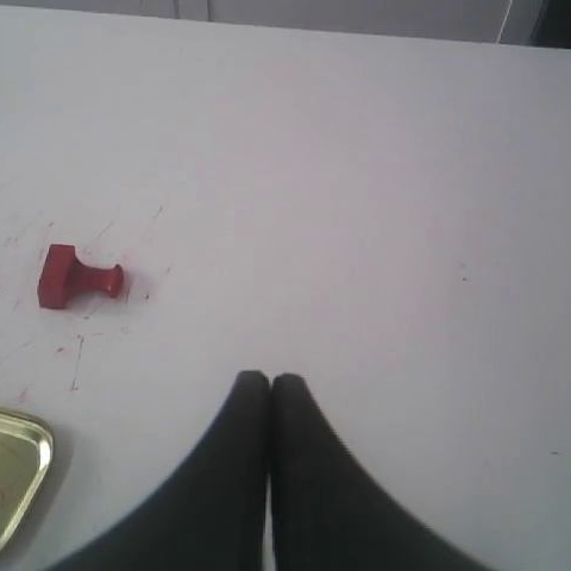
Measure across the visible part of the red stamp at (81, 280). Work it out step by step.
Physical span ≈ 5.3 cm
Edge pixels: (41, 274), (123, 288)
Span in the image = sqrt((123 - 41)^2 + (288 - 274)^2) = 83 px
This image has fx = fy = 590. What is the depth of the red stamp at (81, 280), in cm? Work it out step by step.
Depth = focal length * physical span / span in the image = 590 * 5.3 / 83 = 37.7 cm
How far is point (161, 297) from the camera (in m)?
0.404
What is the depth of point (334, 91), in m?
0.553
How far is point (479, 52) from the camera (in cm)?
59.7
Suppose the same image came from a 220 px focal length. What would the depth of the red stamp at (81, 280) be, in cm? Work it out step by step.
Depth = focal length * physical span / span in the image = 220 * 5.3 / 83 = 14.0 cm
